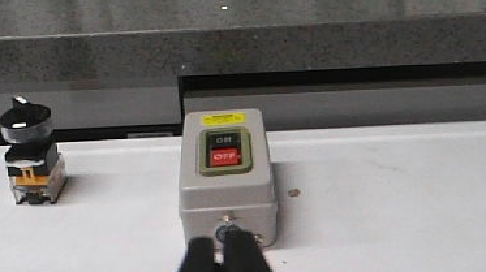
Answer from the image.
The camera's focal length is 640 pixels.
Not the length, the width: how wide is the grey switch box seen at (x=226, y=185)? A grasp on the grey switch box seen at (x=226, y=185) requires a jaw opening of about 5.5 centimeters.
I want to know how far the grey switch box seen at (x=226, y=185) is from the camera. The camera sees the grey switch box seen at (x=226, y=185) at a depth of 37.6 centimeters.
